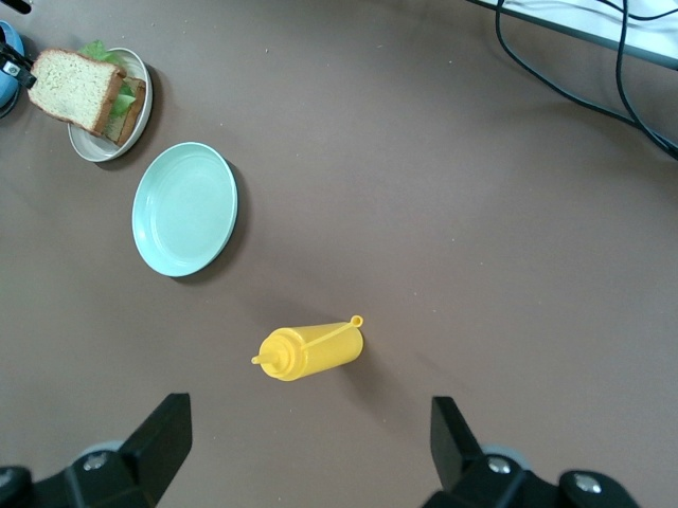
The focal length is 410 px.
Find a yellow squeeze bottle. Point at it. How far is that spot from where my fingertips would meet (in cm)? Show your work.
Where the fingertips would meet: at (314, 404), depth ≈ 16.4 cm
Yellow squeeze bottle: at (292, 354), depth ≈ 35.5 cm
Forward = object depth - fingertip depth = 35.5 - 16.4 = 19.1 cm
Right of the fingertips ≈ -3.1 cm
Down from the fingertips ≈ 2.5 cm
Distance = √(forward² + right² + down²) = √(19.1² + (-3.1)² + 2.5²) = 19.5 cm
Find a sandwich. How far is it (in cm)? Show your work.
Location: (83, 87)
Opposite edges: (35, 60), (141, 108)
Size in pixels = √((141 - 35)² + (108 - 60)²) = 116 px
True size ≈ 20.0 cm
Distance = focal length × true size / size in pixels = 410 × 20.0 / 116 = 70.7 cm
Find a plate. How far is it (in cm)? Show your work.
Location: (184, 211)
Opposite edges: (184, 143), (184, 275)
Size in pixels = 275 - 143 = 132 px
True size ≈ 19.7 cm
Distance = focal length × true size / size in pixels = 410 × 19.7 / 132 = 61.2 cm
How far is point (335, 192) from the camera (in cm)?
52.0
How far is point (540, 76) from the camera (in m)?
0.429
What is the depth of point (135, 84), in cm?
66.4
